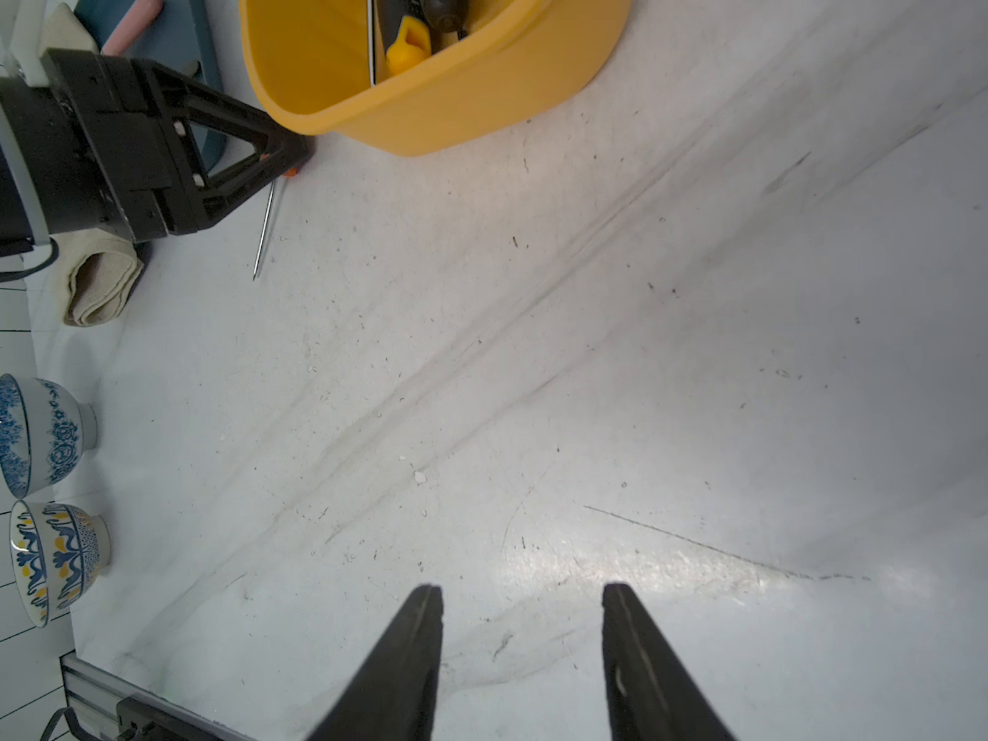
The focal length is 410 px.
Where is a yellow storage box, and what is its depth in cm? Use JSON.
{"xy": [535, 50], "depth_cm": 13.3}
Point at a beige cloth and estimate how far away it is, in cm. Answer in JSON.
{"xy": [99, 266], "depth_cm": 35.7}
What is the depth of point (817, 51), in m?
0.136
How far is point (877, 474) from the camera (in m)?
0.135
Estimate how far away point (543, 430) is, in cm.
19.2
